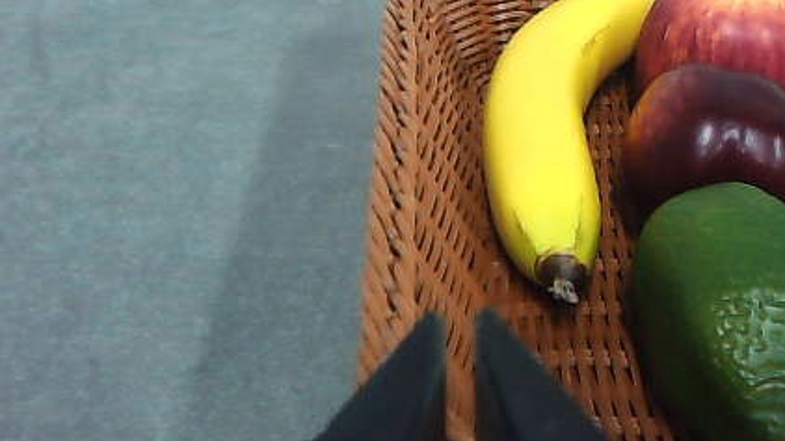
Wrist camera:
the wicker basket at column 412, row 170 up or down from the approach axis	down
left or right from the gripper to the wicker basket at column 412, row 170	left
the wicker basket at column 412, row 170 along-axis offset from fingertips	12.9 centimeters
